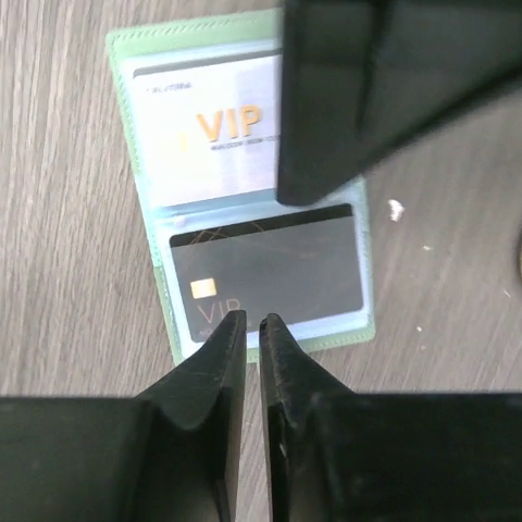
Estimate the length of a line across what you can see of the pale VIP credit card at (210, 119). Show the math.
Real span ≈ 5.6 cm
Edge pixels: (202, 60), (221, 196)
Span in the image = √((221 − 202)² + (196 − 60)²) = 137 px
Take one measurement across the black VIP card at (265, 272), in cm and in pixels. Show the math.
Real span ≈ 8.5 cm
Edge pixels: (180, 289), (358, 255)
Span in the image = √((358 − 180)² + (289 − 255)²) = 181 px
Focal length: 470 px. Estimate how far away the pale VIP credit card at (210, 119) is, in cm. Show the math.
Depth = focal length × real span / span in the image = 470 × 5.6 / 137 = 19.2 cm
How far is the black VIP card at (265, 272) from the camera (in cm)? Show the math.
Depth = focal length × real span / span in the image = 470 × 8.5 / 181 = 22.1 cm
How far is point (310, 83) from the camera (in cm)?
12.1
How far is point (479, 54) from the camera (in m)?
0.110
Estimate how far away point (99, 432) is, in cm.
3.5
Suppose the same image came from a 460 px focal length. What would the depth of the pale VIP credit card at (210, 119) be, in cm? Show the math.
Depth = focal length × real span / span in the image = 460 × 5.6 / 137 = 18.8 cm
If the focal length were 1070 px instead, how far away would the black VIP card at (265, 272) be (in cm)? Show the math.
Depth = focal length × real span / span in the image = 1070 × 8.5 / 181 = 50.2 cm
